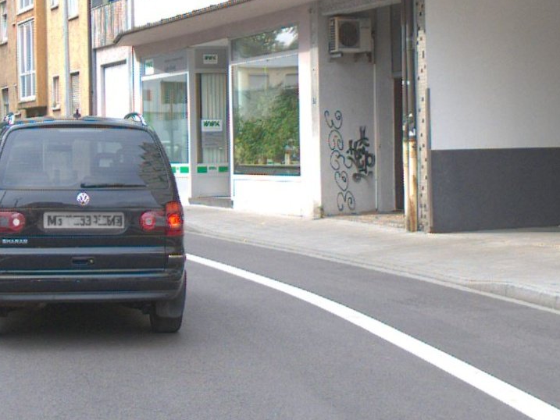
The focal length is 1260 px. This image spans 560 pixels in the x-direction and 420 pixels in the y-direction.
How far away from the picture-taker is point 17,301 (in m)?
9.02

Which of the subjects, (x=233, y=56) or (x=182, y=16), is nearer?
(x=233, y=56)

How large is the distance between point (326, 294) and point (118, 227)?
4.32 metres

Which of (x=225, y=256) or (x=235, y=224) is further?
(x=235, y=224)

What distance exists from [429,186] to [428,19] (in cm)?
242

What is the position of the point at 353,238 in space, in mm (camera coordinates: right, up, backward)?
(1124, -409, -19651)

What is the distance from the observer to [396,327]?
35.9ft

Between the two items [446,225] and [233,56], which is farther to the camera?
[233,56]

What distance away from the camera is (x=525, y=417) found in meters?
7.51

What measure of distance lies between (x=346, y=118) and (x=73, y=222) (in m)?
13.8

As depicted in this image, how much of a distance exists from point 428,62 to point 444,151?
4.31 feet

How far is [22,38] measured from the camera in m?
41.1

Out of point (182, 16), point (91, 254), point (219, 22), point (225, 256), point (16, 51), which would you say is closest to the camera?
point (91, 254)

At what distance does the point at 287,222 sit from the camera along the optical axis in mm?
23056

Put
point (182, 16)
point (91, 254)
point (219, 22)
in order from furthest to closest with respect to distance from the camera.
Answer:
point (182, 16), point (219, 22), point (91, 254)

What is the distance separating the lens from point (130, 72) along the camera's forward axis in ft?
105

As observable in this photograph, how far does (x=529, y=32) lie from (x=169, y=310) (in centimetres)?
1189

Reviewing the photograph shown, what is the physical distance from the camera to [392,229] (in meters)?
20.3

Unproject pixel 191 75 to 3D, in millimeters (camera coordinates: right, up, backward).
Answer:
(-1987, 2888, -28132)

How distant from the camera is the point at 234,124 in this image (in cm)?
2603

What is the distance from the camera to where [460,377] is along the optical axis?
8744 mm

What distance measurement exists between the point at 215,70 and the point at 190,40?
2.83 feet

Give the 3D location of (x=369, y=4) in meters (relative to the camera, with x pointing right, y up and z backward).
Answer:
(1.49, 3.26, -20.94)
